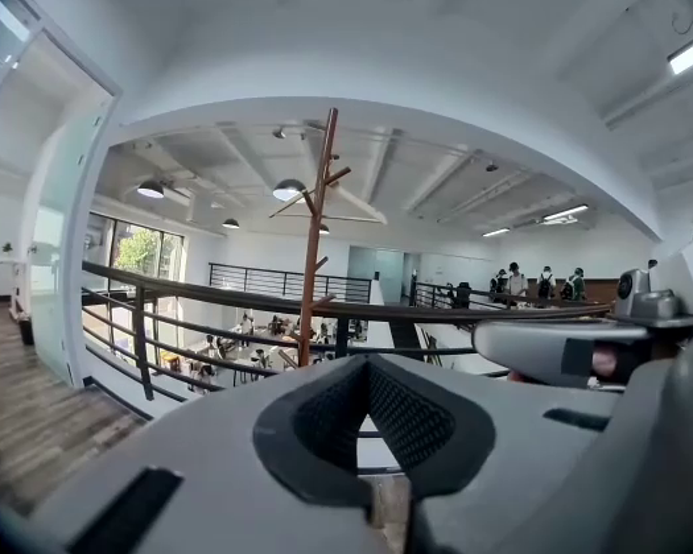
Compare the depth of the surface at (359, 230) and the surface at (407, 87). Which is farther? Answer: The surface at (359, 230)
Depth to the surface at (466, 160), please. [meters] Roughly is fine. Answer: 2.9 m
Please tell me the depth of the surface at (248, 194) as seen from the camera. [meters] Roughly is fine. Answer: 5.3 m
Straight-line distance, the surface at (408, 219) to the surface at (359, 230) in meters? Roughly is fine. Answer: 1.6 m
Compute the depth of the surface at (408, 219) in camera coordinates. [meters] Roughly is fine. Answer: 6.1 m
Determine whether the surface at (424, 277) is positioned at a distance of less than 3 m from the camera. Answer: Nope
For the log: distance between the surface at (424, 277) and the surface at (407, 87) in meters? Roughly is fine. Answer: 6.0 m
